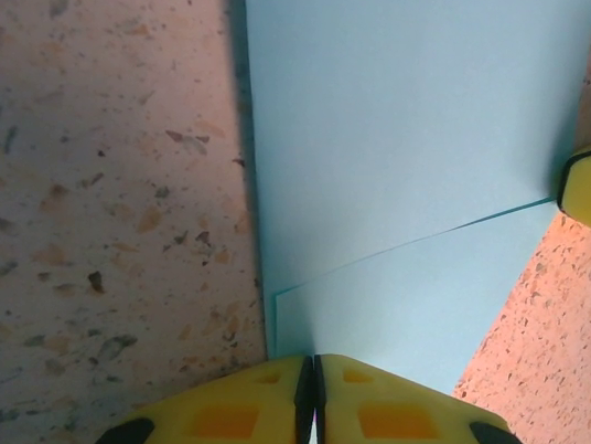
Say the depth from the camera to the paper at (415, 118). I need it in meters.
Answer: Approximately 0.089 meters
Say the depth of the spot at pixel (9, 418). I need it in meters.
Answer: Approximately 0.066 meters
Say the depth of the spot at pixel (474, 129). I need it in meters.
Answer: Approximately 0.099 meters
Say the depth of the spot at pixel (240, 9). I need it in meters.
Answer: Approximately 0.066 meters
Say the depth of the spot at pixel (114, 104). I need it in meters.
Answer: Approximately 0.061 meters
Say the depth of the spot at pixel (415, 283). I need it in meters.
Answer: Approximately 0.103 meters
